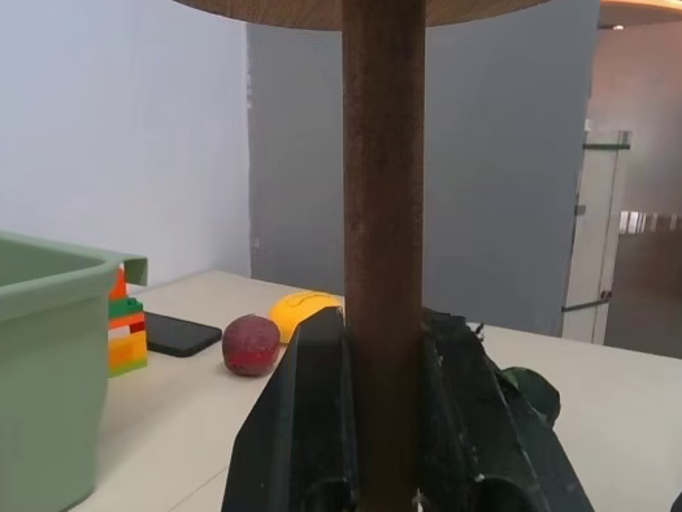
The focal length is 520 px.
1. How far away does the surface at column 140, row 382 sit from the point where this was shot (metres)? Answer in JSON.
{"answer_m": 0.487}
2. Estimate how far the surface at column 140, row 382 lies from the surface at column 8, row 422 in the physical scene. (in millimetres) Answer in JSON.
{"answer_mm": 224}
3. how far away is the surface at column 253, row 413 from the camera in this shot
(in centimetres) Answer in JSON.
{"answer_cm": 6.6}
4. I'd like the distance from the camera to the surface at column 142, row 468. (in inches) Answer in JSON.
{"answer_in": 14.1}
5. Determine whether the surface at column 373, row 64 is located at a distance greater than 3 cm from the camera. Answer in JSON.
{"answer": true}
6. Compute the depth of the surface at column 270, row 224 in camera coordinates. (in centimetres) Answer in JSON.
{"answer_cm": 96.8}
